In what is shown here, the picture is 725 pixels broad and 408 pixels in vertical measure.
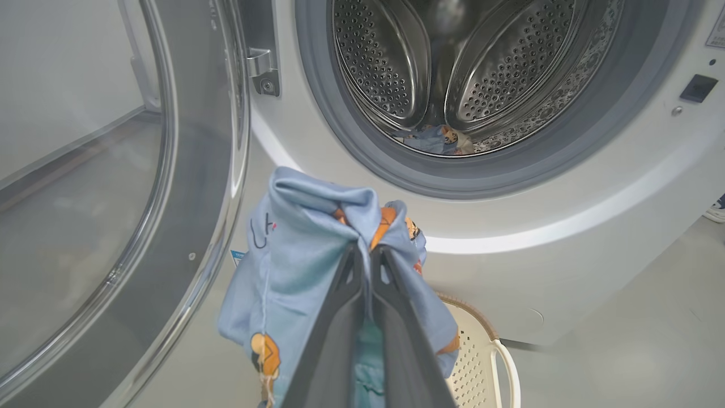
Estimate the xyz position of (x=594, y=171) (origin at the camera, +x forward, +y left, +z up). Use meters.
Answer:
(0.289, -0.247, 0.029)

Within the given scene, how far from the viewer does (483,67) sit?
508 millimetres

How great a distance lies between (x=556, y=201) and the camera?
1.035ft

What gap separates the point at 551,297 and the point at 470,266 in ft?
0.460

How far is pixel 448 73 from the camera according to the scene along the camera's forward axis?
51.8 centimetres

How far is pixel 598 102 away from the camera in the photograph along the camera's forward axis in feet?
0.870

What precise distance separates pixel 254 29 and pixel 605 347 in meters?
0.786

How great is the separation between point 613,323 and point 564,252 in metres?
0.426

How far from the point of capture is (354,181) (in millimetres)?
342

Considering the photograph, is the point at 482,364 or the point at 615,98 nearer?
the point at 615,98

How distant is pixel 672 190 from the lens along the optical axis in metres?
0.268

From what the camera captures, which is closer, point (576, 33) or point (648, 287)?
point (576, 33)

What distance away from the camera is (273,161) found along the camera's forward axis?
31.3 centimetres

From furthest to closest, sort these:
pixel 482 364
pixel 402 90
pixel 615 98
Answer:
1. pixel 402 90
2. pixel 482 364
3. pixel 615 98

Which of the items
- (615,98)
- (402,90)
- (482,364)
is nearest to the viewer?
(615,98)

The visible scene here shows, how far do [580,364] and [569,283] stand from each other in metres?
0.258

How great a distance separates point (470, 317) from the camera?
0.398 m

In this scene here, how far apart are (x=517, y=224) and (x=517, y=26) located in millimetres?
347

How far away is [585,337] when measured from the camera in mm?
543

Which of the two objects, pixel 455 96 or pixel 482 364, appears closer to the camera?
pixel 482 364

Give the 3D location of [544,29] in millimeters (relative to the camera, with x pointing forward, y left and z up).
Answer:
(451, -306, 286)

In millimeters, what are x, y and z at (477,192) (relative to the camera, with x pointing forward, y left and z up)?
(323, -134, 8)

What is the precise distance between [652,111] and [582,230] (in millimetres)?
138
